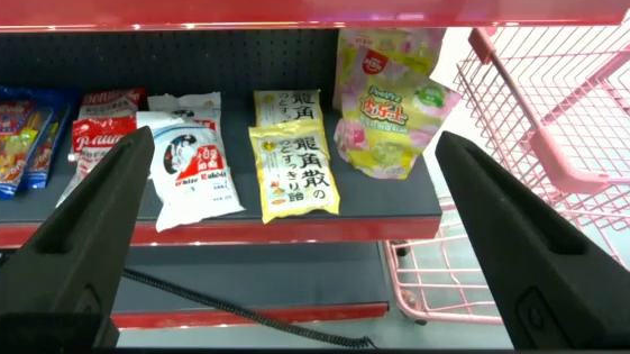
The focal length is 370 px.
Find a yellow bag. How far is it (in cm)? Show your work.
Location: (294, 168)
Opposite edges: (257, 176), (328, 165)
Apparent size = sqrt((328 - 257)^2 + (176 - 165)^2) = 72 px
Real size ≈ 12.1 cm
Depth = focal length * real size / apparent size = 370 * 12.1 / 72 = 62.2 cm
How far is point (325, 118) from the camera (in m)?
0.715
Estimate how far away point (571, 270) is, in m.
0.075
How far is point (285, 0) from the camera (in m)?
0.262
